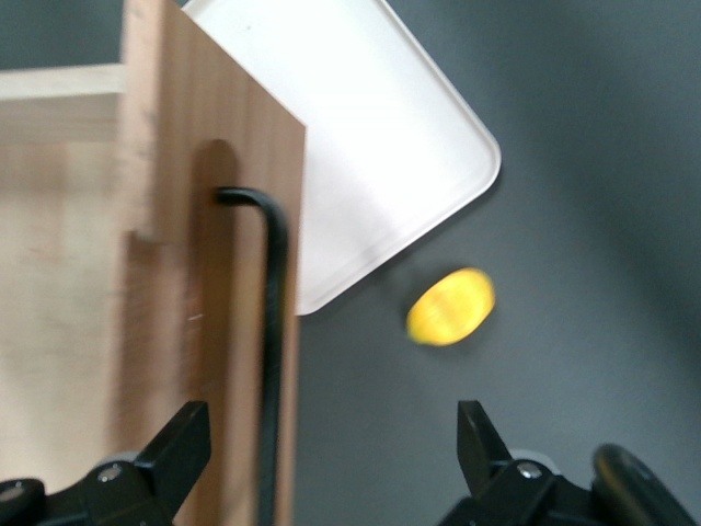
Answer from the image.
If I'm looking through this camera, how far away is the point at <541, 468>? Tell me briefly.

Around 9.4 centimeters.

For this image, determine the depth of the point at <385, 22>. Answer in a sentence.

I'd say 42.3 centimeters.

Depth estimate for the point at <154, 150>, please. Tell me briefly.

Roughly 14.2 centimeters from the viewpoint.

Could you estimate how much farther the point at <611, 174> is from the camera than the point at <188, 261>? Tell me briefly.

Around 20.8 centimeters, I think.

Assess if the point at <96, 243> is at a larger distance from the camera than the point at <567, 170>. (Y/N)

N

What is the true 3D distance from the point at <385, 22> to the point at <567, 170>? Tell me briefly.

Close to 23.1 centimeters.

